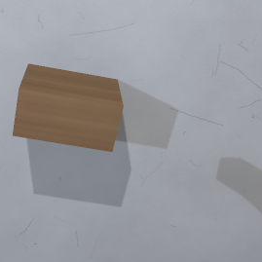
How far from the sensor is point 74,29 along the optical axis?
229 mm

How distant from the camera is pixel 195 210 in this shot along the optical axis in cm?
29.6

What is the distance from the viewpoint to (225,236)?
30.9cm

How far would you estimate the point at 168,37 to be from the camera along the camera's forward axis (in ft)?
0.779

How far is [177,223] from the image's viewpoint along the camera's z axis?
0.984ft

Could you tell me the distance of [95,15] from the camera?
227mm

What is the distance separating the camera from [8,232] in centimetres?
29.0

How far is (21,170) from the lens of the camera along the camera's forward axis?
10.53 inches
